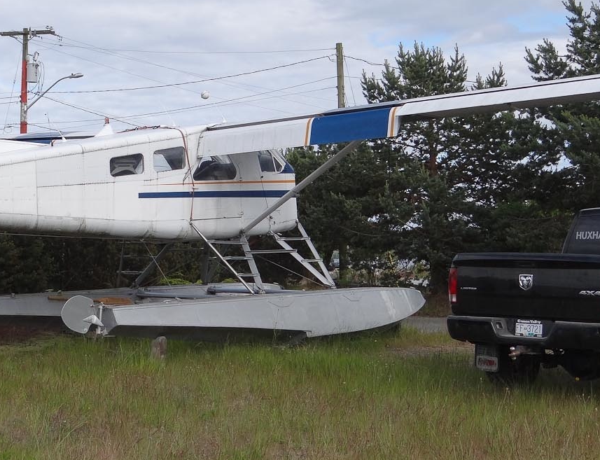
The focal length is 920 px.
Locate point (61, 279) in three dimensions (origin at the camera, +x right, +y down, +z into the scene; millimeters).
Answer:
(-4754, 994, 18125)

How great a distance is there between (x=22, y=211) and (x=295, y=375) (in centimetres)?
402

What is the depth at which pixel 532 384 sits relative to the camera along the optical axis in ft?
32.8

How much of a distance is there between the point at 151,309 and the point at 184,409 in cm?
302

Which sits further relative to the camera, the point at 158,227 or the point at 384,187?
the point at 384,187

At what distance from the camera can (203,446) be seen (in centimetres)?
704

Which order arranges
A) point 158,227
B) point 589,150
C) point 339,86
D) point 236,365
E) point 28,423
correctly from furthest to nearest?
point 339,86
point 589,150
point 158,227
point 236,365
point 28,423

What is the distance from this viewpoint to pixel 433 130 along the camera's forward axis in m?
21.0

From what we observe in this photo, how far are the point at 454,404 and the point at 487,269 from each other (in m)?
1.35

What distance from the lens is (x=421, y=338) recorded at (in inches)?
574

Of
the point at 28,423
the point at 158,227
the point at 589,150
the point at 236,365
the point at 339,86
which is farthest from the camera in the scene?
the point at 339,86

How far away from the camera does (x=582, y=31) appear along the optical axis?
63.5 ft

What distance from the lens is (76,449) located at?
6.82 metres

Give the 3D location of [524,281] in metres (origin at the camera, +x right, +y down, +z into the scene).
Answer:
(2.06, 0.47, 8.69)

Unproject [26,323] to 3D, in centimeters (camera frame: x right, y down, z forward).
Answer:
(-403, 138, 1343)

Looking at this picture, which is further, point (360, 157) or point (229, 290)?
point (360, 157)

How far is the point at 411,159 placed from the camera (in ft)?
68.2

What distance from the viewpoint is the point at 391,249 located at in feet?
67.5

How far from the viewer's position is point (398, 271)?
22186 millimetres

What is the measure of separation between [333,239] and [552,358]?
12.1 meters

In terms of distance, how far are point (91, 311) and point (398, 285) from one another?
39.0 feet

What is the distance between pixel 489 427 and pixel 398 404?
118 centimetres

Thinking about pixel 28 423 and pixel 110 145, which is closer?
pixel 28 423
